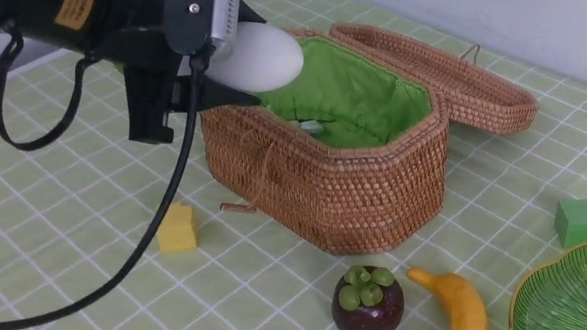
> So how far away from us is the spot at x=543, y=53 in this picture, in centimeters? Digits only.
93.0
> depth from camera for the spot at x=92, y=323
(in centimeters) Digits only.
66.5
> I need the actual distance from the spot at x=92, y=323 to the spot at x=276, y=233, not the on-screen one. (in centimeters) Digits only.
18.7
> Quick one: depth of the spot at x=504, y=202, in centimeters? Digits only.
73.3
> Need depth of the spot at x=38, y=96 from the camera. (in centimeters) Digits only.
98.4
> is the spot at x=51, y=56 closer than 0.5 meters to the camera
no
